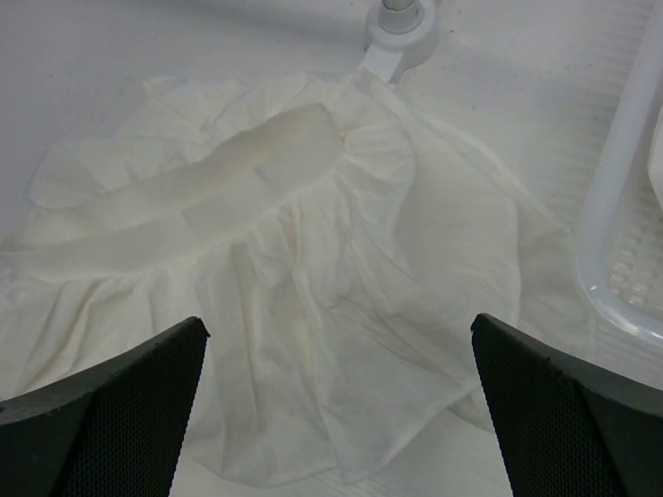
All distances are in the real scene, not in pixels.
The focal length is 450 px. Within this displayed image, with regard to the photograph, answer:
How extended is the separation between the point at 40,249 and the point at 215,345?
136mm

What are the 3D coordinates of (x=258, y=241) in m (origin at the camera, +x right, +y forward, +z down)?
(-0.047, 0.294, -0.005)

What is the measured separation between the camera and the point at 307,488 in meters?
0.306

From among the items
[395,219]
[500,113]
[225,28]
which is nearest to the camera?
[395,219]

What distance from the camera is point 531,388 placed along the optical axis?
102mm

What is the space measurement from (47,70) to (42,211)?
0.151m

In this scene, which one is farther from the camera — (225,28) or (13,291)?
(225,28)

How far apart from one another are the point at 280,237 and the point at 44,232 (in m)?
0.172

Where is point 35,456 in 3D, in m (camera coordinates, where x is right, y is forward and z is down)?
(-0.044, 0.067, 0.031)

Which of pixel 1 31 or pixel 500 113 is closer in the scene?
pixel 500 113

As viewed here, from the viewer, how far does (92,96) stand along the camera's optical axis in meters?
0.433

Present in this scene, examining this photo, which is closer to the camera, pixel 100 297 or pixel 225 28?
pixel 100 297

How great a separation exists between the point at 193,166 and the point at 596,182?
0.239m

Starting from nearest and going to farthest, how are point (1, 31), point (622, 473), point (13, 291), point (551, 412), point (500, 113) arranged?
point (622, 473)
point (551, 412)
point (13, 291)
point (500, 113)
point (1, 31)

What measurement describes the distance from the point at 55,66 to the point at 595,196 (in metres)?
0.490

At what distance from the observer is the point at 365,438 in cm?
26.3

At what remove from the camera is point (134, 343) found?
287 mm

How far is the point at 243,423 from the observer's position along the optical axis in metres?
0.325

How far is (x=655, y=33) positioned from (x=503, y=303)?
167 millimetres

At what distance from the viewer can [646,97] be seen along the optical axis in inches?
8.98

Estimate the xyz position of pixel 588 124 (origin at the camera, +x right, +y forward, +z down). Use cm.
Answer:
(19.2, 33.2, -9.2)

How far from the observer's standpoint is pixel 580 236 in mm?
216

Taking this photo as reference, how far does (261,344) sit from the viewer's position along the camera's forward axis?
303 millimetres
